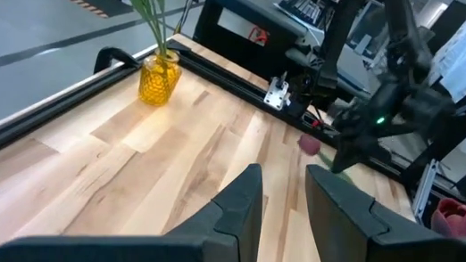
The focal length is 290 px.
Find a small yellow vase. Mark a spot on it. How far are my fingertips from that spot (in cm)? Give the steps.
Where the fingertips would meet: pixel (285, 176), depth ≈ 11.0 cm
Small yellow vase: pixel (160, 68), depth ≈ 54.7 cm
Ahead = object depth − fingertip depth = 54.7 − 11.0 = 43.7 cm
Right of the fingertips ≈ -19.7 cm
Down from the fingertips ≈ -12.9 cm
Distance = √(ahead² + right² + down²) = √(43.7² + (-19.7)² + (-12.9)²) = 49.6 cm
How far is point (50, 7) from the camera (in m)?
2.378
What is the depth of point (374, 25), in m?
3.621
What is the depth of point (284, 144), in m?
0.675
